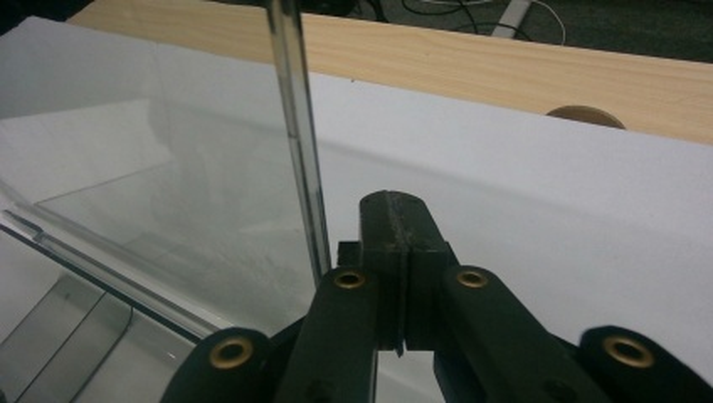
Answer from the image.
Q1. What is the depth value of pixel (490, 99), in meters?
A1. About 0.250 m

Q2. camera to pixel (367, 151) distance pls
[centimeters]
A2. About 21.4 cm

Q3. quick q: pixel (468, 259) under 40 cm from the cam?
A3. Yes

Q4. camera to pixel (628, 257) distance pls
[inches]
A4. About 6.2 in

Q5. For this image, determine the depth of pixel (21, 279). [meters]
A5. About 0.204 m

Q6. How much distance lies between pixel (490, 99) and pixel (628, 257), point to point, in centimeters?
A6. About 13.5 cm

